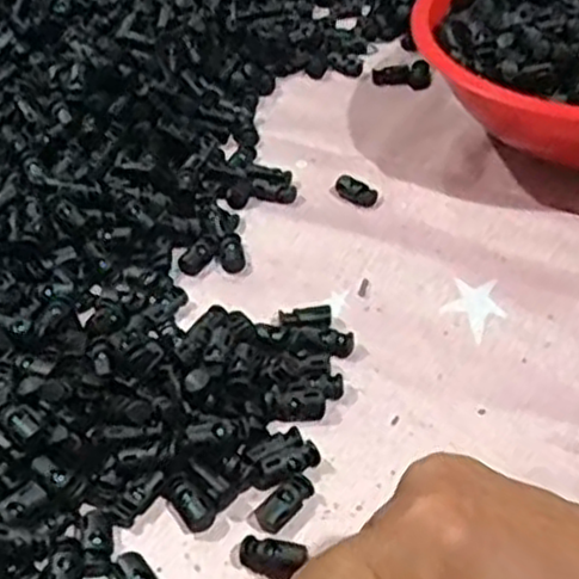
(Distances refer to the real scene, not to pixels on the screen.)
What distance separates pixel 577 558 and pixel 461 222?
0.897 feet

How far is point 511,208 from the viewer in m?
0.485

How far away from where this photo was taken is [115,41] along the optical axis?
1.892 ft

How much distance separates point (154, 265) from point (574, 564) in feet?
1.013

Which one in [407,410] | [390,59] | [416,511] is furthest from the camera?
[390,59]

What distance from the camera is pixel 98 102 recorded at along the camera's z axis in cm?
55.5

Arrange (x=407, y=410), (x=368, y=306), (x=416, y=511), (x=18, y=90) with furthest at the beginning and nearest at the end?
(x=18, y=90) → (x=368, y=306) → (x=407, y=410) → (x=416, y=511)

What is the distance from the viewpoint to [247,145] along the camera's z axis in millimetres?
576

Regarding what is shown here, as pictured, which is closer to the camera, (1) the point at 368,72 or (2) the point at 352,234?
(2) the point at 352,234

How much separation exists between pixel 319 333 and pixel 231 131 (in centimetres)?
20.3

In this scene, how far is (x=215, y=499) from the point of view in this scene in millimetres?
363

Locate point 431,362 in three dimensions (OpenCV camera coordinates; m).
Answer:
(0.070, 0.036, 0.420)

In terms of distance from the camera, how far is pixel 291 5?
0.702m

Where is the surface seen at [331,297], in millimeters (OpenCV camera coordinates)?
(22, 5, 456)

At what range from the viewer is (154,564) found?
353 millimetres

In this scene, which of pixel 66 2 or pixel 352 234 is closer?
pixel 352 234

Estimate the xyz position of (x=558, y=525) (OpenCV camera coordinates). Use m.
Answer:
(0.078, 0.069, 0.245)

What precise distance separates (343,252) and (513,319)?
0.102 metres

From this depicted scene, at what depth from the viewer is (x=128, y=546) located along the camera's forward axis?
1.178ft

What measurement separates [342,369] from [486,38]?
0.723ft

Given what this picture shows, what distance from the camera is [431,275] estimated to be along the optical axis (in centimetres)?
45.8

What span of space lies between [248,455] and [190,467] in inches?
1.04
